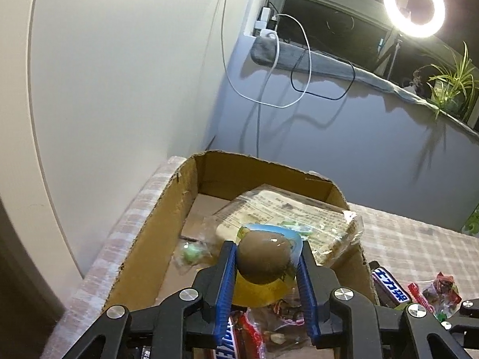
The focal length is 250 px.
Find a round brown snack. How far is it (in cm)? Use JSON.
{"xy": [262, 258], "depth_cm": 10.4}
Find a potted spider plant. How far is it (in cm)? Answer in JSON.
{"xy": [454, 93], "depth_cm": 57.4}
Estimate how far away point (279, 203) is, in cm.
22.6
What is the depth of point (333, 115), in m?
0.69
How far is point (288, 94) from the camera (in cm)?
66.3
